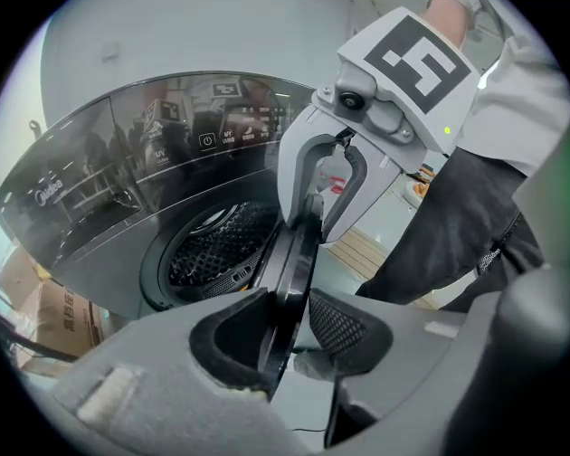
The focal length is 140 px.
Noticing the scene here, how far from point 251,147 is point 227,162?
39 mm

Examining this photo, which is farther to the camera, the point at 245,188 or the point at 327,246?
the point at 327,246

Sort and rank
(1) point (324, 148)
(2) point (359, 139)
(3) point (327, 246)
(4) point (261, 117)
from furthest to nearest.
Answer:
(3) point (327, 246), (4) point (261, 117), (1) point (324, 148), (2) point (359, 139)

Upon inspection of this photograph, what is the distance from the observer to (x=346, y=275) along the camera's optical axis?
0.884 meters

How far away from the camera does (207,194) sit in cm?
16.4

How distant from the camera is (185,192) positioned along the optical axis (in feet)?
0.458

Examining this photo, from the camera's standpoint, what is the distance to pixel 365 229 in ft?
4.244

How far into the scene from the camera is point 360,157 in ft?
0.325

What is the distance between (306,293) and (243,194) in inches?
6.80

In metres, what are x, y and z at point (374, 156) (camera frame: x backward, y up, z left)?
(-0.092, 0.058, -0.073)

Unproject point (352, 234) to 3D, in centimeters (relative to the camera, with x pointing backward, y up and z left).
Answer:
(-121.4, -6.7, -63.7)

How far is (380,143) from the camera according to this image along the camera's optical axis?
0.085m

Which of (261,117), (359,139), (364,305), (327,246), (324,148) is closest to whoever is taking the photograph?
(364,305)

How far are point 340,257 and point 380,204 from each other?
1072 mm

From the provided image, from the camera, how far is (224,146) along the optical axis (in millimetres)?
141

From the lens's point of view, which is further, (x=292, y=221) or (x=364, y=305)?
(x=292, y=221)

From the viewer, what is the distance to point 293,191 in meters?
0.126

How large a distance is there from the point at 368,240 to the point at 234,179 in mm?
1365

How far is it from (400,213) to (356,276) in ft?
3.769

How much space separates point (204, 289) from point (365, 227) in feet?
4.749

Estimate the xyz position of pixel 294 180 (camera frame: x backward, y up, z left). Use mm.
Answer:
(-122, 44, -9)

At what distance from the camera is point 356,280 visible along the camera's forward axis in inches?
34.14

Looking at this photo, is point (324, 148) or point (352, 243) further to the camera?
point (352, 243)
